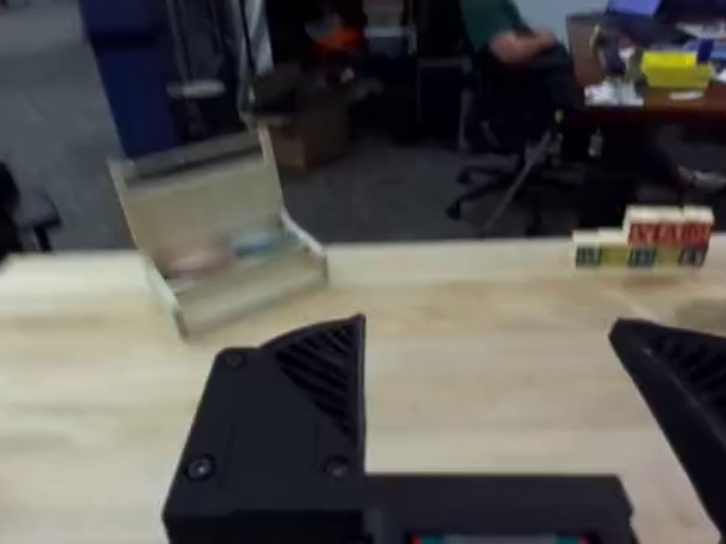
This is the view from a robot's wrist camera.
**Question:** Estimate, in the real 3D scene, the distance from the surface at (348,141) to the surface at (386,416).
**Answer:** about 315 centimeters

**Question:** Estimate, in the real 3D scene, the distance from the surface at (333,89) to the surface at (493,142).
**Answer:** about 118 centimeters

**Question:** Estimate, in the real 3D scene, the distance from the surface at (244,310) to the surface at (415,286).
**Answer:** about 20 centimeters

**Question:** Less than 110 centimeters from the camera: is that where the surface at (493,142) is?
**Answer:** no

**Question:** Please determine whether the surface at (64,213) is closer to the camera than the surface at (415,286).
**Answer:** no

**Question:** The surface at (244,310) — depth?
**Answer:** about 62 centimeters

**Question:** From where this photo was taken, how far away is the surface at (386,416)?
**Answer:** about 49 centimeters

